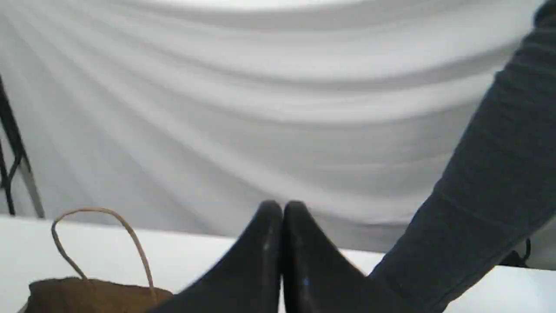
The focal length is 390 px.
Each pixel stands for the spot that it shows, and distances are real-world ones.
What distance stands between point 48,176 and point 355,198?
116.1cm

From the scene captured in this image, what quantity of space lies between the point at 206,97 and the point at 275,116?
0.721 ft

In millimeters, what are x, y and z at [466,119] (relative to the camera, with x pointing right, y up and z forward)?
(497, 37, 1071)

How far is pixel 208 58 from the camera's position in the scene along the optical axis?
1.138 m

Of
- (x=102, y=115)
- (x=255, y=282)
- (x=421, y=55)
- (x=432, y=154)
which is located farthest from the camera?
(x=102, y=115)

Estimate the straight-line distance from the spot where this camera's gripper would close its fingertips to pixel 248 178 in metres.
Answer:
1.219

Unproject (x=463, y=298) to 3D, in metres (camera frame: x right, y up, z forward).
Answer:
(0.288, -0.263, 0.633)

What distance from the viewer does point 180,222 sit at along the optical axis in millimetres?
1479

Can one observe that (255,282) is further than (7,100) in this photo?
No

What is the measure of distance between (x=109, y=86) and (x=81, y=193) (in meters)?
0.537

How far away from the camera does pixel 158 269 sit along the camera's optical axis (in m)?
0.783

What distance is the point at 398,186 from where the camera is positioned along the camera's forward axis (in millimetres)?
1226

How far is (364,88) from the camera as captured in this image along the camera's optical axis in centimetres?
106.8

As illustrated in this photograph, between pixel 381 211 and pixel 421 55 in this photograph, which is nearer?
pixel 421 55

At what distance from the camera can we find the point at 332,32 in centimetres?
102.3

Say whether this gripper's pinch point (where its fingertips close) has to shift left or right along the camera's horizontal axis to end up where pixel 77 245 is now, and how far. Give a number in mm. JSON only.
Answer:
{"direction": "left", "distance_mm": 456}

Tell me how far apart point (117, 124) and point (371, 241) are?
36.63 inches

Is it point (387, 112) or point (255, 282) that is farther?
point (387, 112)

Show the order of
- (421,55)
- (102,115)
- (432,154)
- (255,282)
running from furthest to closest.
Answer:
(102,115), (432,154), (421,55), (255,282)

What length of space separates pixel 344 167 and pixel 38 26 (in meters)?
1.007

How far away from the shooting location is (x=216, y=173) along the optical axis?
135.0 centimetres

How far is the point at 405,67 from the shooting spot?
1.022 metres

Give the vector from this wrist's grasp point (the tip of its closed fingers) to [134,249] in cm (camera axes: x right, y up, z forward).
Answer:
(-31.6, -21.9, 73.3)

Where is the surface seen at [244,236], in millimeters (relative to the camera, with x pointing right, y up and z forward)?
(-9, -24, 92)

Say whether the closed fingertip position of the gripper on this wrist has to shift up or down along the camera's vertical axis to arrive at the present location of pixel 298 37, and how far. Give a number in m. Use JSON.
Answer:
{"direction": "up", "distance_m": 0.284}

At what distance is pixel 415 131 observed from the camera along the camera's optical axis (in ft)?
3.641

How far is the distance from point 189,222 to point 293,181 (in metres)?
0.459
